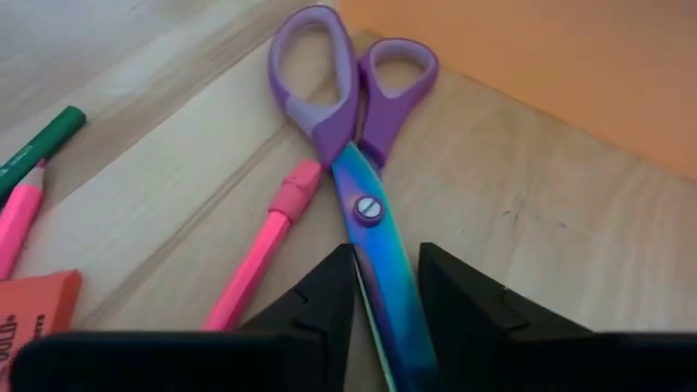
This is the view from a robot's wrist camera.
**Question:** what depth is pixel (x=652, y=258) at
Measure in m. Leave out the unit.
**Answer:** 0.102

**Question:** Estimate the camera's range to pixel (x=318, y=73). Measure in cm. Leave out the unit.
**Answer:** 13.9

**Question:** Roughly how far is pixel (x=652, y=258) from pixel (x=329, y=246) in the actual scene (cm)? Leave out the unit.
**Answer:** 9.6

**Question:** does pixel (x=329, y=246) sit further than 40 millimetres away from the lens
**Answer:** Yes.

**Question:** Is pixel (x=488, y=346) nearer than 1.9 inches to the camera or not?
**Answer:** No.

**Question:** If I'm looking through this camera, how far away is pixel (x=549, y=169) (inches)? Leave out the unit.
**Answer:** 4.6

